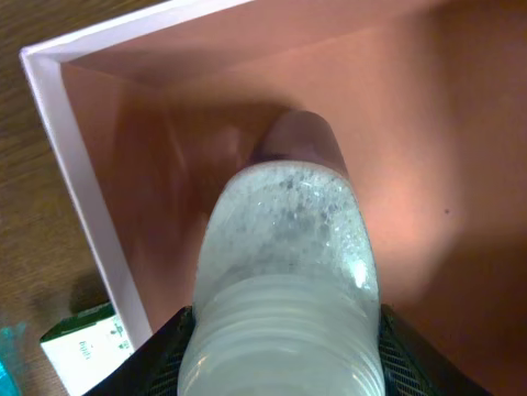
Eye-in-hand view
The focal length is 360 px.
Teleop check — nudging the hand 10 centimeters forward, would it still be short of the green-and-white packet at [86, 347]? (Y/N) N
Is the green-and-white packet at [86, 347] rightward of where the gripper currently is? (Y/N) N
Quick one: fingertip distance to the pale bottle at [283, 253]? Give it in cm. ~2.5 centimeters
